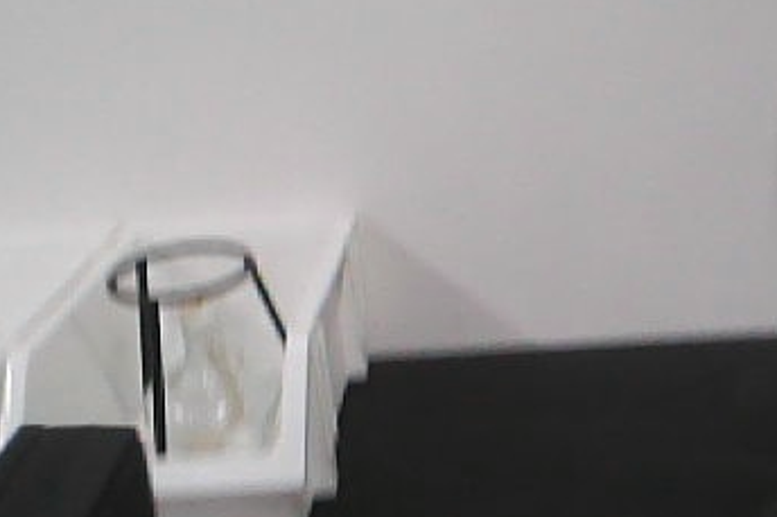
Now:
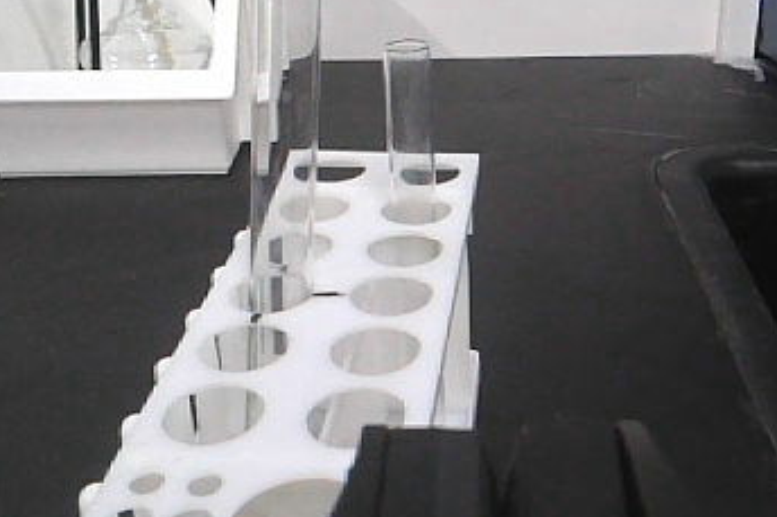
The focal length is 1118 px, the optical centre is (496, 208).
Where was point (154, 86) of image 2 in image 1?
[227, 479]
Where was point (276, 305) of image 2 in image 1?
out of view
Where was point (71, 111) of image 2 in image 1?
hidden
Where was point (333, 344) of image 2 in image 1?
out of view
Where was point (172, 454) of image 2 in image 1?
out of view
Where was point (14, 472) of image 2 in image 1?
out of view
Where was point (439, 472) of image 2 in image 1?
on the gripper
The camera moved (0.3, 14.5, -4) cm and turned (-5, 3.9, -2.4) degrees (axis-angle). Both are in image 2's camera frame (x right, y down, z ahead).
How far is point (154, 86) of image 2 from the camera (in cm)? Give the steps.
In image 1: (227, 479)
Lens distortion: small
With the camera's turn undone = (227, 479) rotated by (5, -3.9, 2.4) degrees = (141, 369)
Parallax in y = 369 − 86 = 283 px
Pixels from centre = 369 − 208 = 161 px
Depth = (focal length × move down − pixels from centre × move ahead) ÷ parallax = (1118 × 14.5 − 161 × (-4)) ÷ 283 = (16211 − (-644)) ÷ 283 = 16855 ÷ 283 = 59.6 cm
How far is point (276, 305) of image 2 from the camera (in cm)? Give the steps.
In image 1: out of view, so can't triangulate
Depth ≈ 30.6 cm
